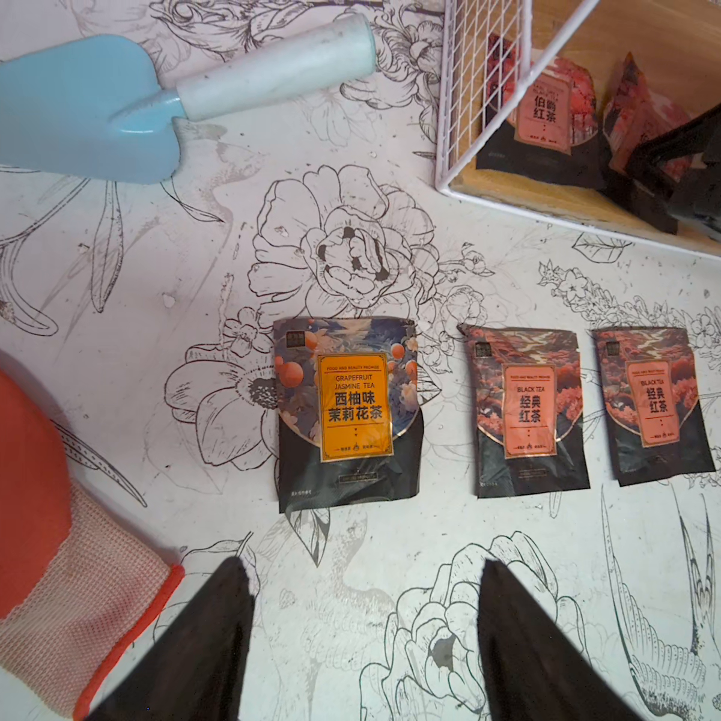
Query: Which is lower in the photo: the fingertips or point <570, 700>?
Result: point <570, 700>
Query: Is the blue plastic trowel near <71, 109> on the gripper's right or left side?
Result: left
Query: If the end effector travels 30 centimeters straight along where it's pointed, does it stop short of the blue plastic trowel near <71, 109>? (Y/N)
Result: N
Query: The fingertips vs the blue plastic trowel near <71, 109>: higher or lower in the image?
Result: lower
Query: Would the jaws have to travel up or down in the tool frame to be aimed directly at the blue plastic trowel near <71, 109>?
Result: up
